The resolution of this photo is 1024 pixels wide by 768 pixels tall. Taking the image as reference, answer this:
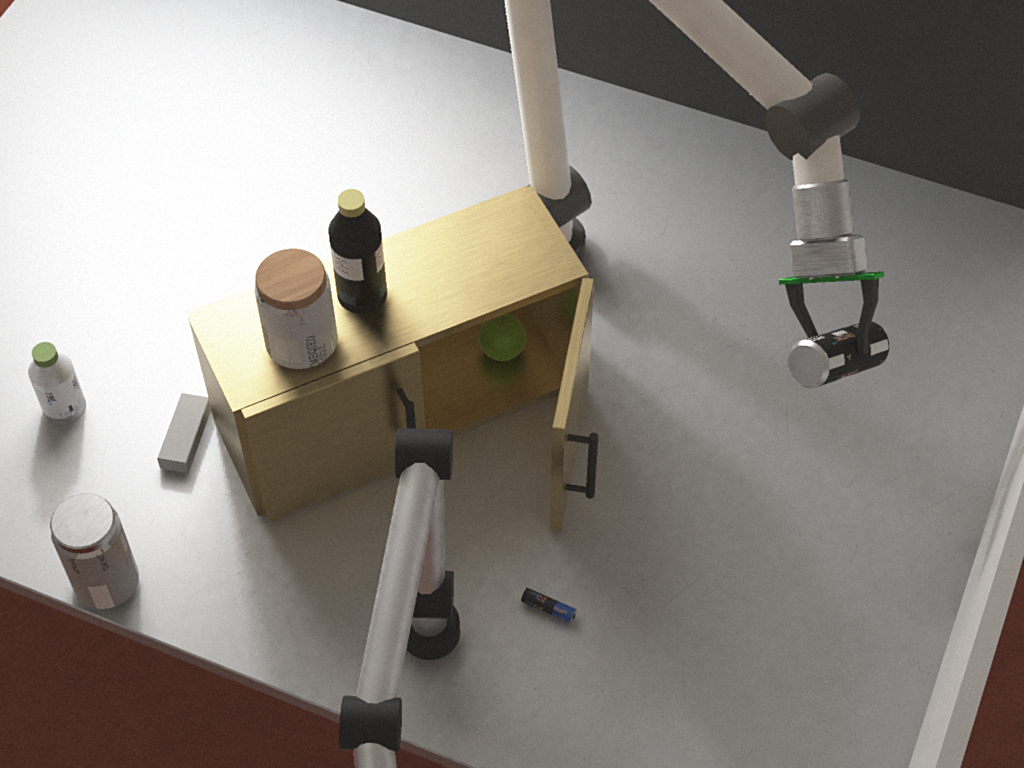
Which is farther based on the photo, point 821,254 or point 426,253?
point 426,253

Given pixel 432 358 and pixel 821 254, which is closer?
pixel 821 254

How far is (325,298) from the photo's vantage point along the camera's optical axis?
77.43 inches

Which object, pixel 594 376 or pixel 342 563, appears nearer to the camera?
pixel 342 563

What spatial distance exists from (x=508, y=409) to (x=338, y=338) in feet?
0.977

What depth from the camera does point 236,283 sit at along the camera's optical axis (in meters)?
2.406

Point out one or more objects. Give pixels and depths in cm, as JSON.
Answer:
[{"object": "jar", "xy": [295, 308], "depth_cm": 194.8}, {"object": "bottle", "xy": [357, 255], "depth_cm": 199.8}]

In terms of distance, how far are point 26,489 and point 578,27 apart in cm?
99.6

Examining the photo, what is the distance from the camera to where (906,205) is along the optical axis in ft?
8.133

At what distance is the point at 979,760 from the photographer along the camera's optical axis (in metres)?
2.750

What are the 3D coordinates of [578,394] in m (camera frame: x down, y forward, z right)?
(0.012, 2.137, 0.079)

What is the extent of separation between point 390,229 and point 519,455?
40.5cm

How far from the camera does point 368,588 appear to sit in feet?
7.042

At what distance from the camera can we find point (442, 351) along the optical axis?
2.324 metres

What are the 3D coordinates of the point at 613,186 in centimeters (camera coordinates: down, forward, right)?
(-27.5, 250.0, 14.1)

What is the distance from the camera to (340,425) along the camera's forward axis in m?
2.102

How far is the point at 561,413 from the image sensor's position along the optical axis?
2.008 meters

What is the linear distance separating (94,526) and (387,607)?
0.396m
